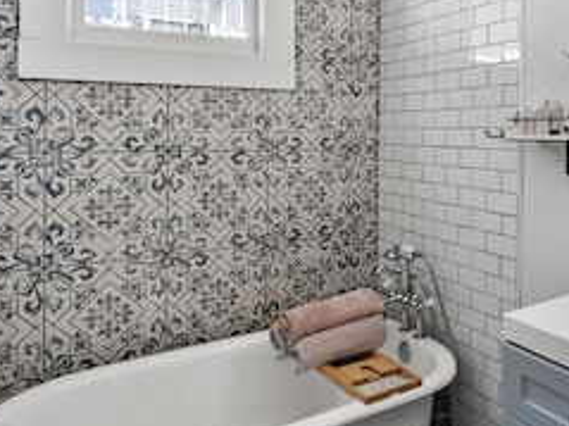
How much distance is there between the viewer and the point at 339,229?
262 centimetres

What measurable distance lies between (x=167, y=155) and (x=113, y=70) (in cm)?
38

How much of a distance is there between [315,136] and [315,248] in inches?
20.3

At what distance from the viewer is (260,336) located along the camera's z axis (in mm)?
2354

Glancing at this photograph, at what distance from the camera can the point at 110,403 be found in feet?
7.10

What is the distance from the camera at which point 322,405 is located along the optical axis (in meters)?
2.39

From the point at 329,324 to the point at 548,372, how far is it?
1079 mm

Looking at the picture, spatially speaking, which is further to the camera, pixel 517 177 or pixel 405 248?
pixel 405 248

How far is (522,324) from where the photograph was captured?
124 cm

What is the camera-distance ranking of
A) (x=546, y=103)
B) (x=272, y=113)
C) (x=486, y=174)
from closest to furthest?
(x=546, y=103), (x=486, y=174), (x=272, y=113)

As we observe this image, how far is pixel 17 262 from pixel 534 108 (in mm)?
1870

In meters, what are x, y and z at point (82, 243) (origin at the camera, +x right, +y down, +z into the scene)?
(-0.70, 0.09, 2.24)

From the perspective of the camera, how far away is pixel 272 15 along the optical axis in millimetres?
2335

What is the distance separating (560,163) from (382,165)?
1.07 m

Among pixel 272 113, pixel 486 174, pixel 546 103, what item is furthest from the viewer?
pixel 272 113

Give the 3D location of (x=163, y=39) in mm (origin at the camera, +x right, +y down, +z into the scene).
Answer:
(-456, -716, 2247)

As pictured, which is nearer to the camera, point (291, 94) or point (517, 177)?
point (517, 177)

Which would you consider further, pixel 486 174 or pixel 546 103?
pixel 486 174

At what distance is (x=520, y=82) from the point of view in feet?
5.79

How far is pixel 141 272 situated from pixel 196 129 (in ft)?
1.95

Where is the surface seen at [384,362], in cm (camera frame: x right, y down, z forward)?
(42, 57, 221)

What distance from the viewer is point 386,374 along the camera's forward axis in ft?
6.90

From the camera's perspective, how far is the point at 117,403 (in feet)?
7.13
